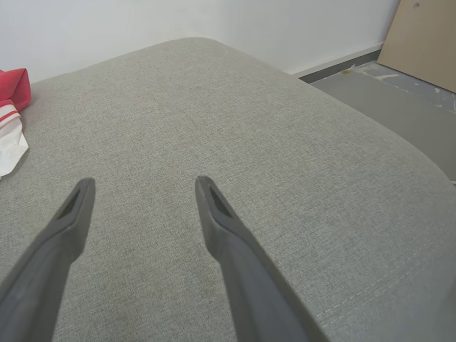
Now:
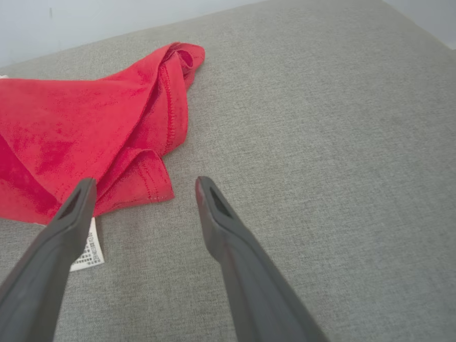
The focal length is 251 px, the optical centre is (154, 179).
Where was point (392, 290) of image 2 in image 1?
[188, 160]
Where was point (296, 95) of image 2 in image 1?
[141, 87]
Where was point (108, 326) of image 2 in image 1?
[10, 222]
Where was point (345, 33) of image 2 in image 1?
[176, 56]
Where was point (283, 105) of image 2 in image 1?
[132, 93]
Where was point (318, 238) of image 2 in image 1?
[146, 147]
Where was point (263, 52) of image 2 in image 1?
[124, 72]
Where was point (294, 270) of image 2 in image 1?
[132, 164]
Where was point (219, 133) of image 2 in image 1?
[91, 113]
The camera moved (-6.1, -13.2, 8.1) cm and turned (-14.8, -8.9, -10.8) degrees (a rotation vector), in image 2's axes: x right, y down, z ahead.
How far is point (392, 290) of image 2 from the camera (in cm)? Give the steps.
In image 1: (188, 160)
Lens distortion: too large to triangulate
Depth: about 14.0 cm
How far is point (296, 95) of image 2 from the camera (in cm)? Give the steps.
In image 1: (141, 87)
Lens distortion: small
Without the rotation = (141, 87) rotated by (14.8, 8.9, 10.8) degrees = (208, 6)
Parallax in y = 6 - 95 = -89 px
Pixels from centre = 6 - 179 = -173 px
Depth = (focal length * move down - pixels from centre * move ahead) / parallax = (251 * (-13.2) - (-173) * 8.1) / (-89) = (-3313.2 - (-1401.3)) / (-89) = -1911.9 / (-89) = 21.5 cm
